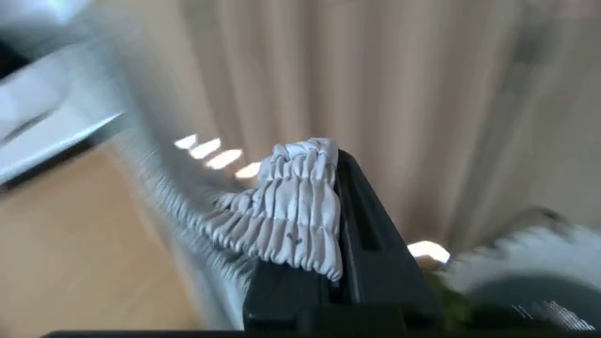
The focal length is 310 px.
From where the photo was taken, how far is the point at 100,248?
1188mm

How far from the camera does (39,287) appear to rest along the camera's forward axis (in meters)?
1.09

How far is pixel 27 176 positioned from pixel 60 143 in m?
0.22

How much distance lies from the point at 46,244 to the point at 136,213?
0.37 metres

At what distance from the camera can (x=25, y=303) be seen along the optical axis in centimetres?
105.1

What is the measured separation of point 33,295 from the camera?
1073mm

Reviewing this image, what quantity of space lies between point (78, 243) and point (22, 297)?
234mm

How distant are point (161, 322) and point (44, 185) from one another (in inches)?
42.63

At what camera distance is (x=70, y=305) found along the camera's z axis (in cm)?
102.9

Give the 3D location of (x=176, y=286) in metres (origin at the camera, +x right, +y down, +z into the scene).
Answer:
(-0.417, 0.401, 1.034)

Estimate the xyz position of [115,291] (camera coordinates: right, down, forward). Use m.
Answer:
(-0.633, 0.424, 1.047)

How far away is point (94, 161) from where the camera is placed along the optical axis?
160.2 cm

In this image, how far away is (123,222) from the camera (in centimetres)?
125.7

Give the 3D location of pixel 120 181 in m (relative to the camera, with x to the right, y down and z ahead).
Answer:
(-0.851, 0.057, 1.449)

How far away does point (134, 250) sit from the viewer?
115.5cm

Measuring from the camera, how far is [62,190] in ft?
4.81
